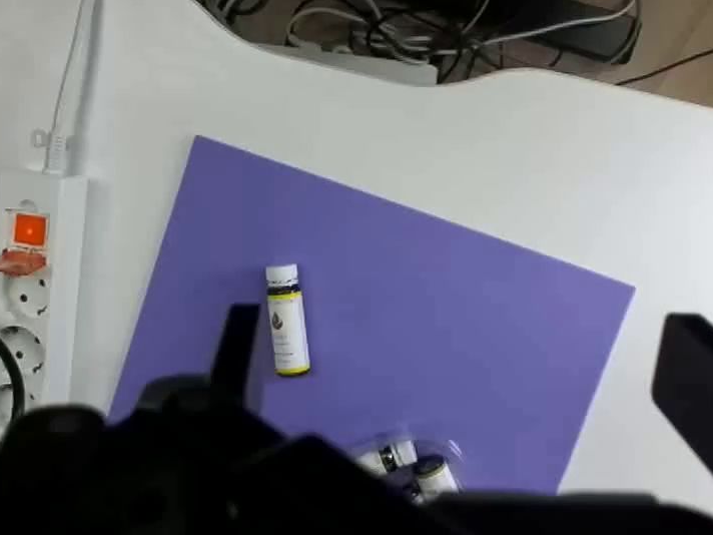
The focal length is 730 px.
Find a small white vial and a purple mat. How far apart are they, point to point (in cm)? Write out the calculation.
Small white vial: pixel (289, 323), depth ≈ 51.0 cm
Purple mat: pixel (443, 288), depth ≈ 52.1 cm
Offset in the image plane ≈ 11.1 cm
Depth offset = 52.1 - 51.0 = 1.1 cm
Straight-line distance = √(offset in the image plane² + depth offset²) = √(11.1² + 1.1²) = 11.2 cm
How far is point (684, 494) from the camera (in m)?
0.52
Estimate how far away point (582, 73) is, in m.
1.35
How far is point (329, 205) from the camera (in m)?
0.52
